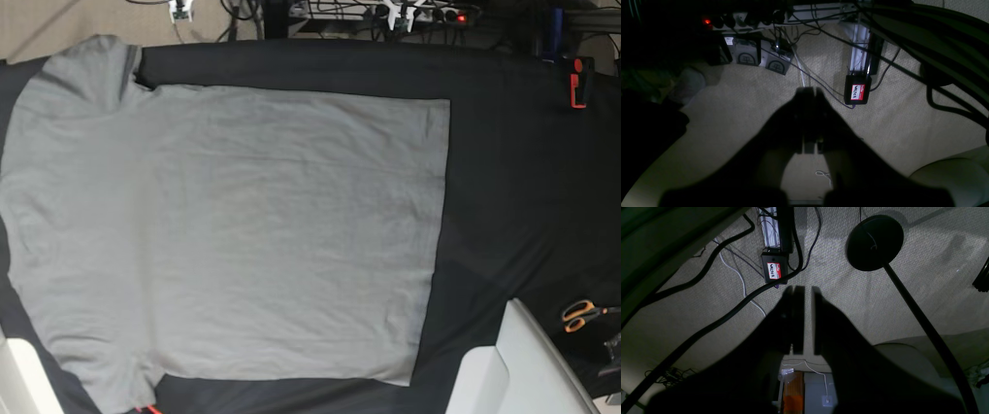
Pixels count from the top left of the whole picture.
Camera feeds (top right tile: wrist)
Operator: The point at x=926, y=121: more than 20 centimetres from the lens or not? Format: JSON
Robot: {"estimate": true}
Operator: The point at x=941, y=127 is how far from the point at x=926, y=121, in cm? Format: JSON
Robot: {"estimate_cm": 6.0}
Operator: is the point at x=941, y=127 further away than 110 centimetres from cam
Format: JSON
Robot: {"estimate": false}
